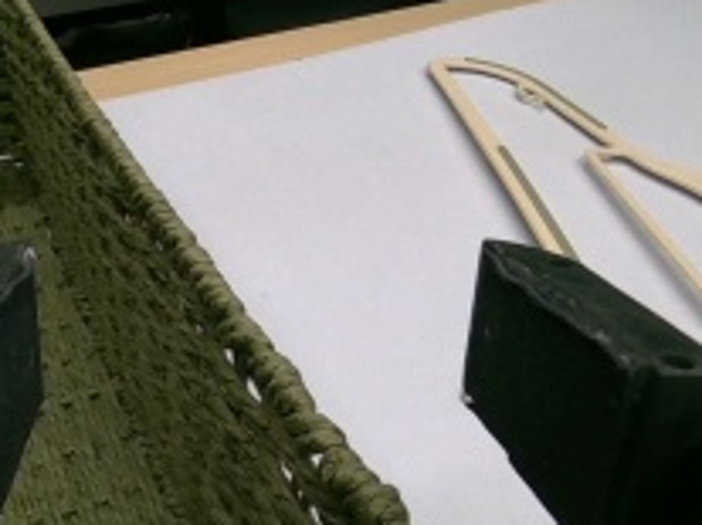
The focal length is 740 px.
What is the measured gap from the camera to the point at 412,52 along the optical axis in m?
0.576

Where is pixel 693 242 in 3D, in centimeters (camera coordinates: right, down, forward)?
(16.9, -1.0, 41.0)

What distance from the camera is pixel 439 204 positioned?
415 mm

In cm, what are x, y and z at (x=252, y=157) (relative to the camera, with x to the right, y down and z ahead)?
(-5.9, -6.2, 43.7)

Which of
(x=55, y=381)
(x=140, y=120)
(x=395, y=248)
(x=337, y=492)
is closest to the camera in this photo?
(x=337, y=492)

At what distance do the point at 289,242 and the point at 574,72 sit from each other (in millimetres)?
294

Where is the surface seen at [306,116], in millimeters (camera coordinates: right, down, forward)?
(-30, -94, 483)

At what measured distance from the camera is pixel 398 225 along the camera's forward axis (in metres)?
0.395

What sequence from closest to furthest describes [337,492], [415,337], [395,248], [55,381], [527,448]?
[527,448]
[337,492]
[55,381]
[415,337]
[395,248]

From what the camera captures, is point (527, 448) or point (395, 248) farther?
point (395, 248)

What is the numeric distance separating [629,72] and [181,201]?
350 mm

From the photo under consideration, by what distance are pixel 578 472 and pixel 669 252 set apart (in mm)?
332

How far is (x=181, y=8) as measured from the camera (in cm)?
126.6

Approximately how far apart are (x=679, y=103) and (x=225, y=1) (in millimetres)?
868

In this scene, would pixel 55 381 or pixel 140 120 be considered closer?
pixel 55 381

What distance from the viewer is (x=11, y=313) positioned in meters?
0.087

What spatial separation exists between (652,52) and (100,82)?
1.365 feet

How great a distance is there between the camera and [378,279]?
14.08 inches

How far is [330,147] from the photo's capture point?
45.4 cm

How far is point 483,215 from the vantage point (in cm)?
41.1

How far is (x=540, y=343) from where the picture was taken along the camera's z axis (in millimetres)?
95

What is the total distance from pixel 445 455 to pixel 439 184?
19.2 cm

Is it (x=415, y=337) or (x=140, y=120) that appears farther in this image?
(x=140, y=120)
